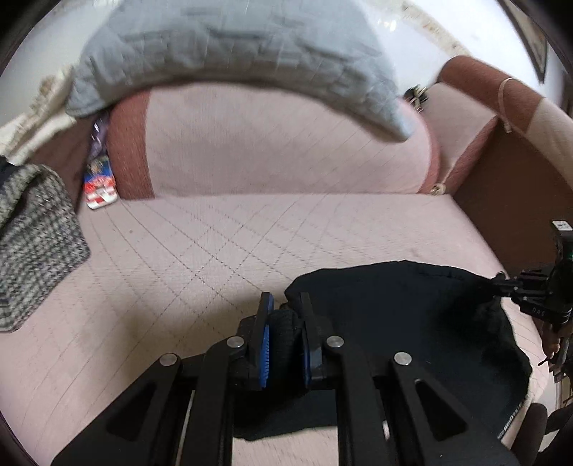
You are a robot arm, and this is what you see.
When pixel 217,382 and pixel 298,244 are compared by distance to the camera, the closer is pixel 217,382.
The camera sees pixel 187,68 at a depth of 8.4 inches.
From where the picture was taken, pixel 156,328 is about 8.0 inches away.
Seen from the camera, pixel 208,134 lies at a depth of 11.4 inches.
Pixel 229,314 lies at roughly 9.3 inches from the camera.
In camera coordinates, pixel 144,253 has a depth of 10.3 inches.
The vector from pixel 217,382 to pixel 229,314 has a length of 7.4 inches.
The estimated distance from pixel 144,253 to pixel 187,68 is 10.5 inches.
